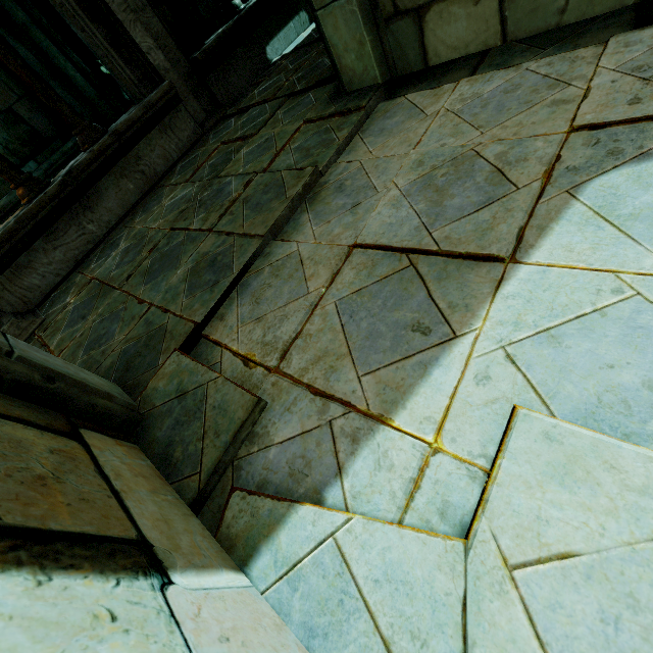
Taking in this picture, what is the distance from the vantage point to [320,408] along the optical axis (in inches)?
57.3

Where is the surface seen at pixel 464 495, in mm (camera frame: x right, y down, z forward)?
(447, 545, 1055)

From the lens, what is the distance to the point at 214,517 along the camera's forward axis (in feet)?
4.59

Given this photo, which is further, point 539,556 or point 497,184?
point 497,184

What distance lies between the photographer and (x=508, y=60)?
7.98 feet

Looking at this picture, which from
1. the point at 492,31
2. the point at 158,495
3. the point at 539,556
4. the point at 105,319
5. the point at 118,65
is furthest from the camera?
the point at 118,65

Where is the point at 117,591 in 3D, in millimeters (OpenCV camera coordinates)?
(-476, 605, 746)

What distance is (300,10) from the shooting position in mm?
5707

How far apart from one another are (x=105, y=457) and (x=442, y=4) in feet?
11.5

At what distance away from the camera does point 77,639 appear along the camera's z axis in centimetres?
59

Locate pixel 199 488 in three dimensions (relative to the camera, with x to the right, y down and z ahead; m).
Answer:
(-0.56, 0.71, 1.43)

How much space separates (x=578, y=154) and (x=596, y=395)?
1.27 meters

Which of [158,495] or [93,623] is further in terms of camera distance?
[158,495]

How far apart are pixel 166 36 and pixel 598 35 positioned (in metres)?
5.00

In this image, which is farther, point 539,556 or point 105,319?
point 105,319

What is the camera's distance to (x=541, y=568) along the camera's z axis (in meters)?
0.84

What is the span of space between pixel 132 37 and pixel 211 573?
19.0ft

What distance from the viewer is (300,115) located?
11.7 ft

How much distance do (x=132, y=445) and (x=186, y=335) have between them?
725 millimetres

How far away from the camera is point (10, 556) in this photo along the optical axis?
26.3 inches

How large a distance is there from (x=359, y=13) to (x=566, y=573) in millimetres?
3630

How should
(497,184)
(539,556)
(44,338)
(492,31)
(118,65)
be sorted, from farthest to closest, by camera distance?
(118,65) → (44,338) → (492,31) → (497,184) → (539,556)

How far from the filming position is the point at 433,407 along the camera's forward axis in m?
1.26
